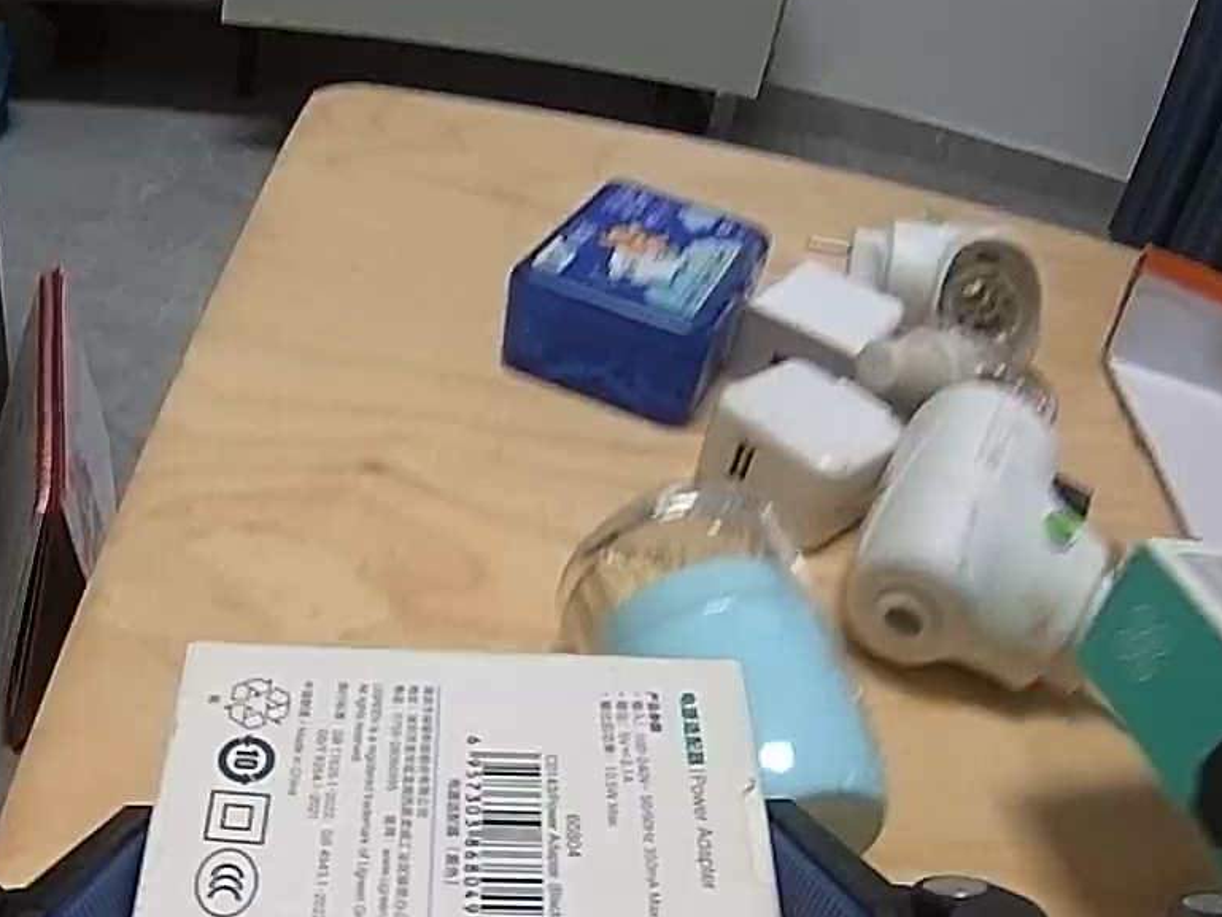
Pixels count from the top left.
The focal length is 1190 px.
**Question:** Starting from the blue tin at 631,299, which way in the image do you go to reach the white power adapter box at 460,839: up or down?
a. up
b. down
**Answer:** b.

**Question:** Camera-relative depth: does the white power adapter box at 460,839 move closer or farther to get to the blue tin at 631,299?
a. closer
b. farther
**Answer:** b.

**Question:** Does the blue tin at 631,299 come in narrower than 11 centimetres?
a. Yes
b. No
**Answer:** a.

